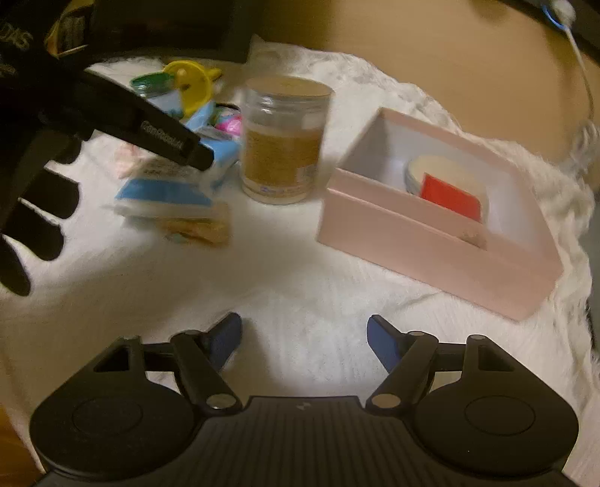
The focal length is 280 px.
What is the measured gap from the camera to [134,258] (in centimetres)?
18.6

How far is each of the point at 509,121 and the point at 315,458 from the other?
458mm

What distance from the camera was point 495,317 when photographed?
0.196 metres

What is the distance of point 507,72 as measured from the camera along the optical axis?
0.259m

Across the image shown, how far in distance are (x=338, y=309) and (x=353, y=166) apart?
11.4cm

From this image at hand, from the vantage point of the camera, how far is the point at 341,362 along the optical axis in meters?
0.158

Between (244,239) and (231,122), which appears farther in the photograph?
(231,122)

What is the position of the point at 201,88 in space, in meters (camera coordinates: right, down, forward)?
(-0.153, -0.243, 0.351)

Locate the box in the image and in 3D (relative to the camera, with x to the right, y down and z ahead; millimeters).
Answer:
(431, 240), at (88, -8, 180)

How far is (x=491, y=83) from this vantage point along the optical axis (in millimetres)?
285

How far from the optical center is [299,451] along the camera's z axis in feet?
0.137

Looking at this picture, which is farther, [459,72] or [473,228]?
[459,72]

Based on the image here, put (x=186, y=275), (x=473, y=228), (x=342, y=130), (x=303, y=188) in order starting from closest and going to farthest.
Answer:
(x=473, y=228) → (x=186, y=275) → (x=303, y=188) → (x=342, y=130)

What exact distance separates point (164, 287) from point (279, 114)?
0.482 ft

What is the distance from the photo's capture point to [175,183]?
203 millimetres

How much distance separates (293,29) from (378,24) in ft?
0.523

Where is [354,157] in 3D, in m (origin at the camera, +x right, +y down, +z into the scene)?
(0.041, -0.076, 0.217)

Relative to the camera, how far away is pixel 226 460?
38 millimetres
